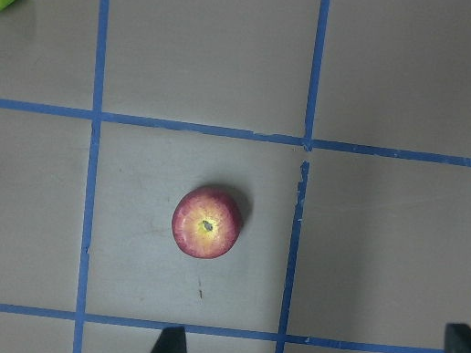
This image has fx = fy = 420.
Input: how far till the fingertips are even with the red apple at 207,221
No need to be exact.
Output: Around 11 inches.
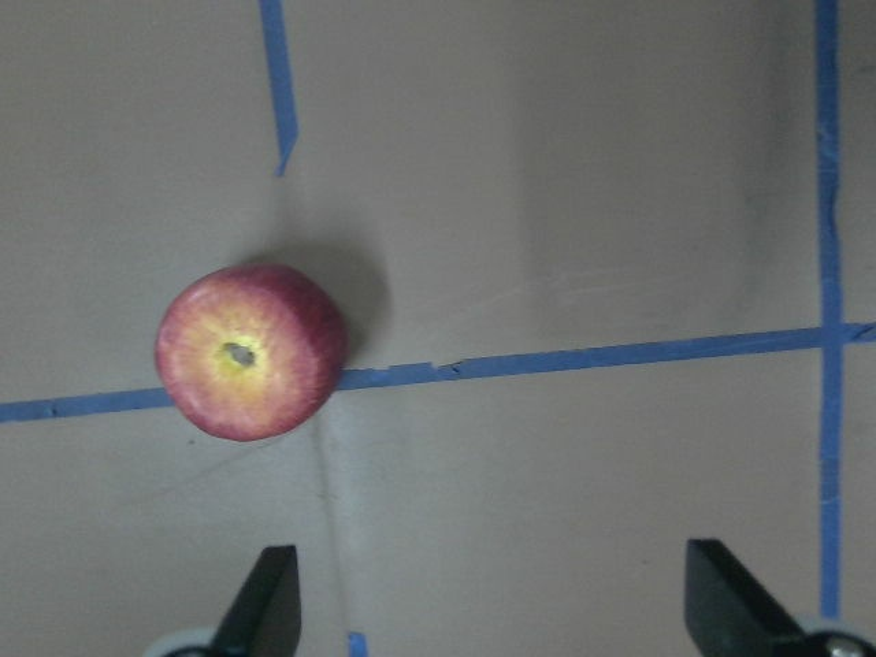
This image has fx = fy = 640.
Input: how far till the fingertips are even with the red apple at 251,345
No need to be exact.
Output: Around 4 inches.
